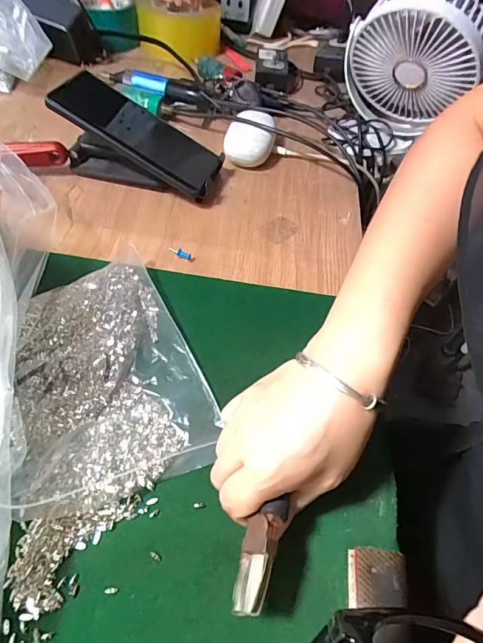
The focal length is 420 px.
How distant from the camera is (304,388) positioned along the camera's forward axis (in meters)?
0.221

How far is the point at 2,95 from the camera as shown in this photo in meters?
0.540

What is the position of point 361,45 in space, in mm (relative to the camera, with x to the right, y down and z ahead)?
(137, -316, 476)

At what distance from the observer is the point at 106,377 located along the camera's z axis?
0.952 ft

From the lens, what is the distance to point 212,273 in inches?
14.81

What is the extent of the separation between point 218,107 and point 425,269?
0.397 meters

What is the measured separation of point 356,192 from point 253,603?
0.414 meters

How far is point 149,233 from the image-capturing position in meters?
0.405

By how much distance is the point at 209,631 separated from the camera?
0.722 feet

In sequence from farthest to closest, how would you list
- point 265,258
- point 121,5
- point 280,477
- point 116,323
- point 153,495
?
point 121,5 > point 265,258 > point 116,323 > point 153,495 > point 280,477

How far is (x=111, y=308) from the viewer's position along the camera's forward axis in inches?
12.62

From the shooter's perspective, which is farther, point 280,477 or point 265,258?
point 265,258

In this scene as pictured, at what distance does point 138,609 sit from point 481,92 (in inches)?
14.40

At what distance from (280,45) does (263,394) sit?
2.471ft

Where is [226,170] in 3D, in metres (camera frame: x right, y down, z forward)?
(-0.017, -0.175, 0.480)

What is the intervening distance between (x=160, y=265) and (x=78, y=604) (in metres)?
0.256

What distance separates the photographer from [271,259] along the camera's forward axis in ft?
1.299

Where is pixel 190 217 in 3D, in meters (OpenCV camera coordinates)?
(-0.052, -0.106, 0.424)

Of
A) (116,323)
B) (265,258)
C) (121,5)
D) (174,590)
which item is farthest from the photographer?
(121,5)

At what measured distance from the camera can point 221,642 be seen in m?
0.217

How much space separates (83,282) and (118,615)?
0.747 feet

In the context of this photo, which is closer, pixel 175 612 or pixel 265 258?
pixel 175 612

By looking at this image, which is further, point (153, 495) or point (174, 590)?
point (153, 495)
